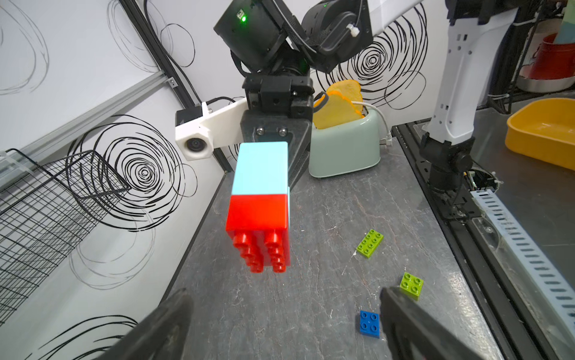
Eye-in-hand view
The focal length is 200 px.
If a function returns true when its first argument is nearer the camera, does `check(the light blue block near <260, 178>, the small lime brick near <368, 245>)` return true?
Yes
An instruction says 'move ___ from the light blue block near <260, 178> to reach the small lime brick near <368, 245>' in the camera's view. Which word would make it wrong, right or left?
Left
When swapping the light blue block near <260, 178> and the small lime brick near <368, 245>, which object travels toward the left of the frame: the light blue block near <260, 178> or the small lime brick near <368, 245>?
The small lime brick
If you set aside whichever of the small lime brick near <368, 245> and the light blue block near <260, 178> is farther from the camera, is the small lime brick near <368, 245> what remains?
No
If objects in the photo were listed from top to bottom, which of the small lime brick near <368, 245> or the light blue block near <260, 178> would come later?
The small lime brick
